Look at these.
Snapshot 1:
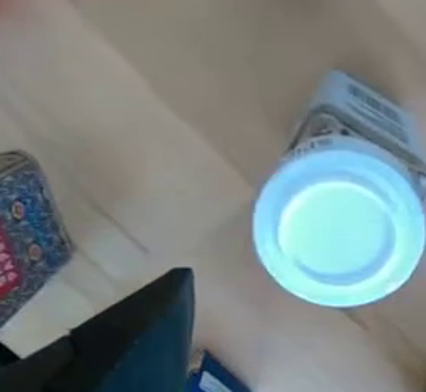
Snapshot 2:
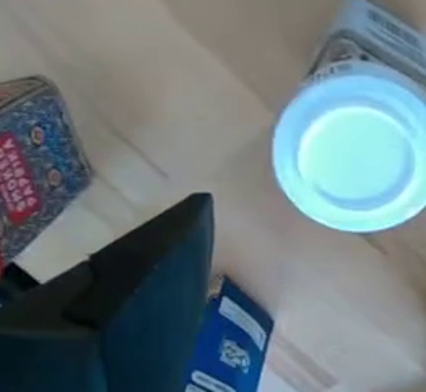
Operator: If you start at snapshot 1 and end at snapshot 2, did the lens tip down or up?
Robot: down
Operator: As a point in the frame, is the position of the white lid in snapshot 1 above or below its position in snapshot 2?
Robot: below
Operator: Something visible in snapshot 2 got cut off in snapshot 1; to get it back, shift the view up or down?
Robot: down
